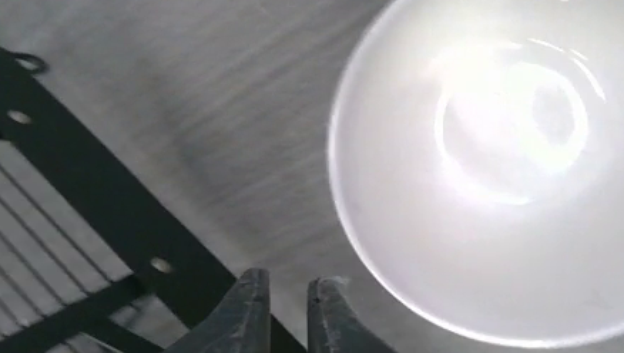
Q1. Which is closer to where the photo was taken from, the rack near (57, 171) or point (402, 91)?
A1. Point (402, 91).

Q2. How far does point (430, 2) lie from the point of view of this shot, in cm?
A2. 17.7 cm.

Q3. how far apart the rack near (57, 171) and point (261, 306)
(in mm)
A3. 175 mm.

